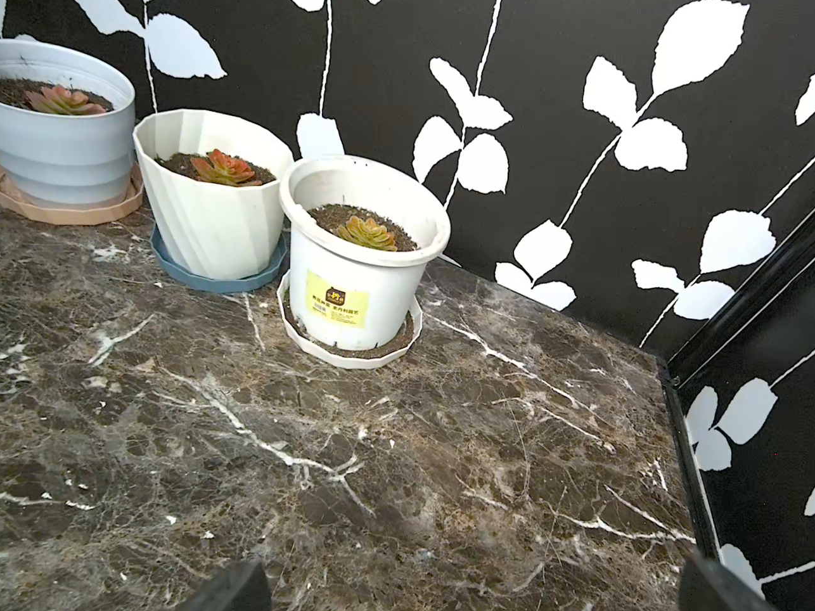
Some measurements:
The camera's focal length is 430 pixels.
Query: Please work out how wide the round white pot @ [353, 284] is.
Result: 0.151 m.
Query: What's the depth of the round white pot @ [353, 284] in this frame?
Result: 0.405 m.
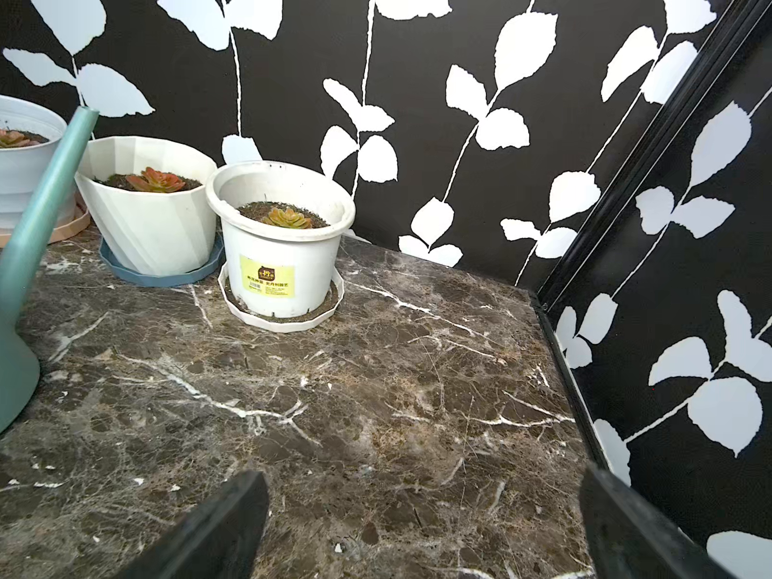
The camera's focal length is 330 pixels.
Query: What's the depth of the round white pot @ [280, 262] in this frame?
Result: 0.378 m.
